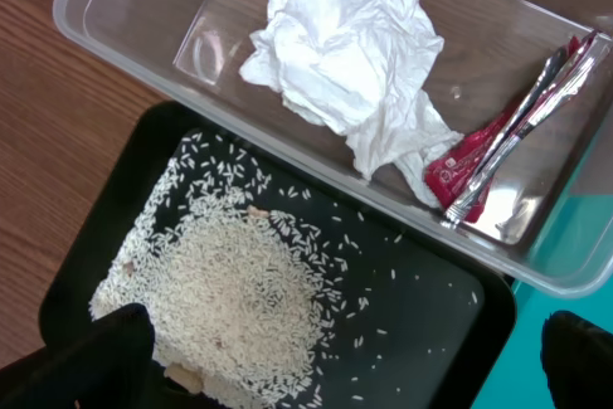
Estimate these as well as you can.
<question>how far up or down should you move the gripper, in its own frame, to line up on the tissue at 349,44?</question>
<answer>3.6 cm up.</answer>
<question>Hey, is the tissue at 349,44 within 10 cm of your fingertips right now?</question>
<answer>No.</answer>
